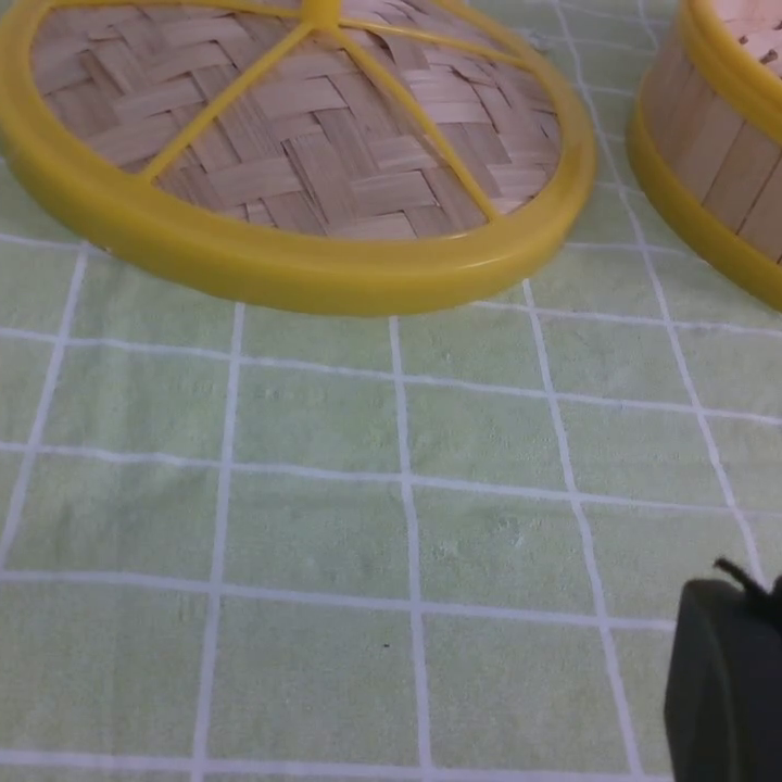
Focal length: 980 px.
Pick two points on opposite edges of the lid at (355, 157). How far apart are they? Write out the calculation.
True span ≈ 20.3 cm
Edges: (9, 157), (594, 157)
Apparent span = 594 - 9 = 585 px
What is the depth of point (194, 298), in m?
0.286
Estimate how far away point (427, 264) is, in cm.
29.5
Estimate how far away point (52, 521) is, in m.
0.225
